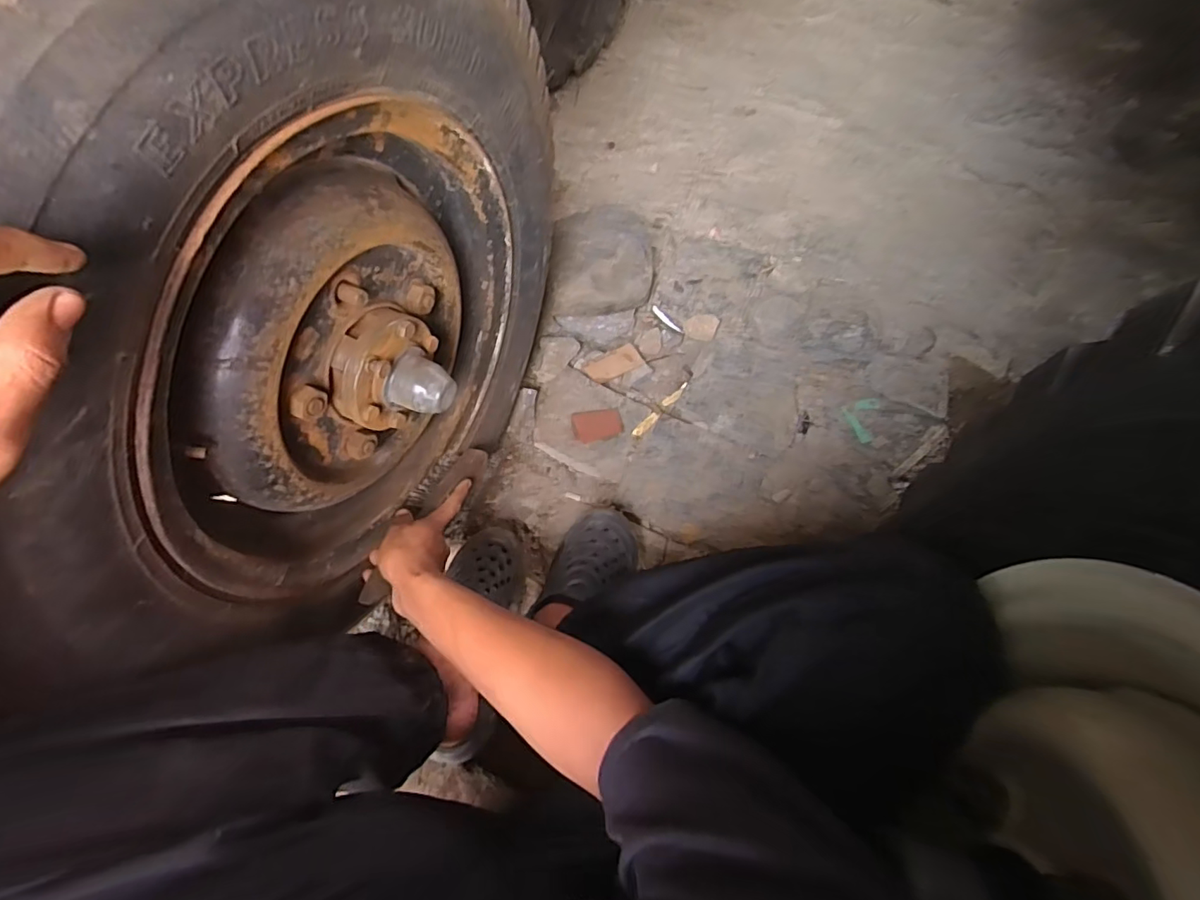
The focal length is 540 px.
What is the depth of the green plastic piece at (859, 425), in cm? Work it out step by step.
Opposite edges: (864, 398), (864, 445)
True size ≈ 7.6 cm
Apparent size = 445 - 398 = 47 px
Depth = focal length · true size / apparent size = 540 · 7.6 / 47 = 87.3 cm
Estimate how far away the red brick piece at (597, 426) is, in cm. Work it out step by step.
Opposite edges: (572, 431), (622, 420)
True size ≈ 8.4 cm
Apparent size = √((622 - 572)² + (431 - 420)²) = 51 px
Depth = focal length · true size / apparent size = 540 · 8.4 / 51 = 88.9 cm
